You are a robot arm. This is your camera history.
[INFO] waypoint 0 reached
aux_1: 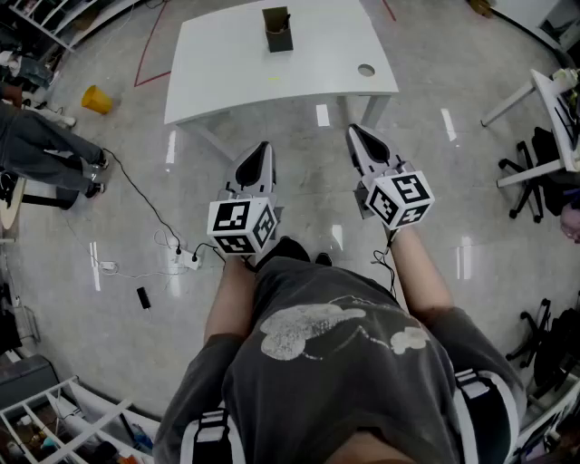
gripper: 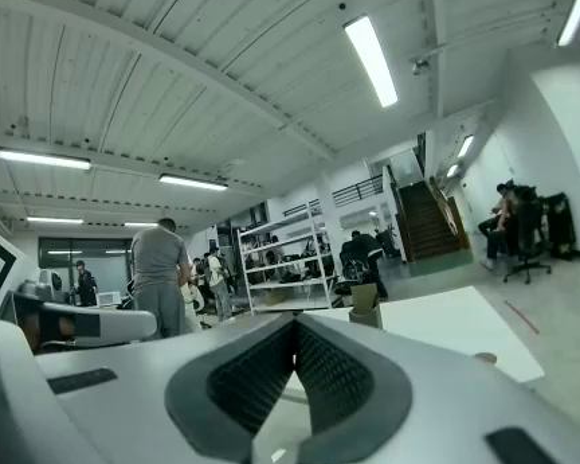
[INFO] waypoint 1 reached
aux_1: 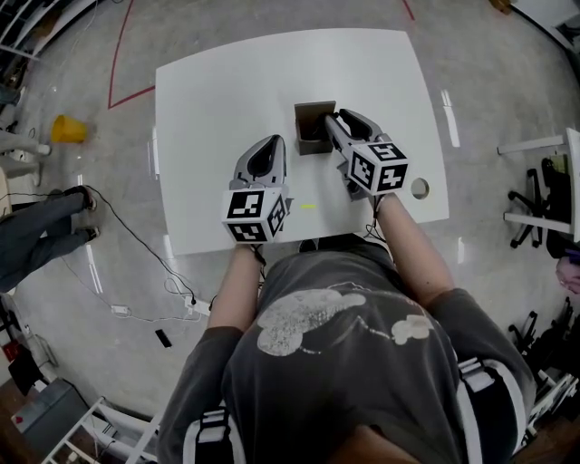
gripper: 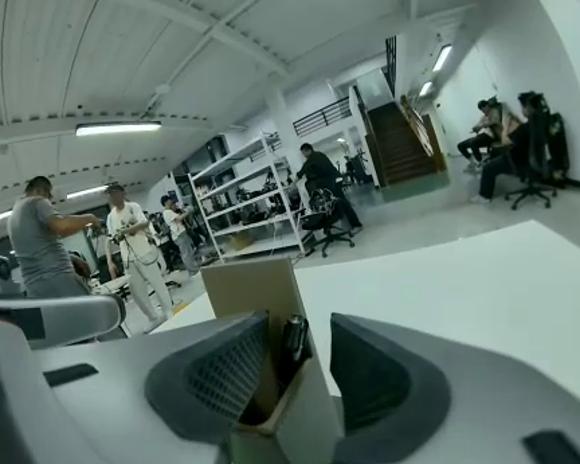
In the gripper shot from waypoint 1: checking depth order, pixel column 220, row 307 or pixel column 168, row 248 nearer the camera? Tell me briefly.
Pixel column 220, row 307 is in front.
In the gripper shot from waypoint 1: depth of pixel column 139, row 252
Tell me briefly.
Maybe 186 cm.
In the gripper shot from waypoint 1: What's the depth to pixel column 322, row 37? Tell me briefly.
About 204 cm.
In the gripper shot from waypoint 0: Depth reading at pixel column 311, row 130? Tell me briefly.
285 cm.
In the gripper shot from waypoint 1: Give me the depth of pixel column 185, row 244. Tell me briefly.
Roughly 366 cm from the viewpoint.
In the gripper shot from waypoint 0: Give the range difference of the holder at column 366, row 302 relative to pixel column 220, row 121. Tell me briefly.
Around -168 cm, I think.
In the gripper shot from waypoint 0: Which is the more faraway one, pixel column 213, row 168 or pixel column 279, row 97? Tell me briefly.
My answer is pixel column 213, row 168.
